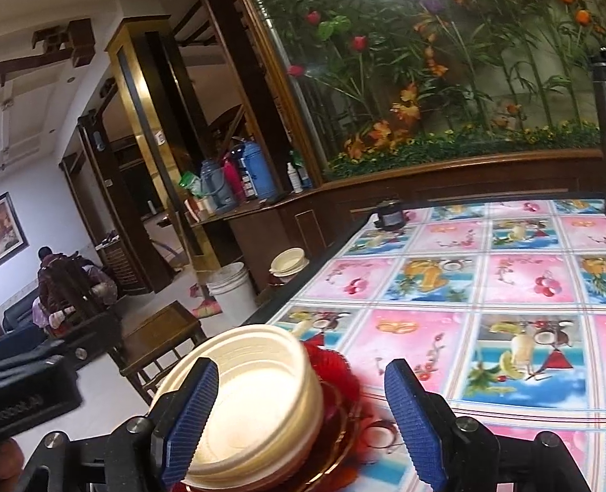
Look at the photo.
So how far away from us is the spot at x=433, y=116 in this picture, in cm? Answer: Approx. 121.8 cm
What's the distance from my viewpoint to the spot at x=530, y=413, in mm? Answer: Approx. 175 mm
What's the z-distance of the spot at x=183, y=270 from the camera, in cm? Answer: Approx. 398.1 cm
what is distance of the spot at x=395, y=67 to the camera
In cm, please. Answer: Approx. 119.0 cm
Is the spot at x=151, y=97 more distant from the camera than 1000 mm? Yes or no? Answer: Yes
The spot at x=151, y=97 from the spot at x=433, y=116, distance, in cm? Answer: Approx. 188.2 cm
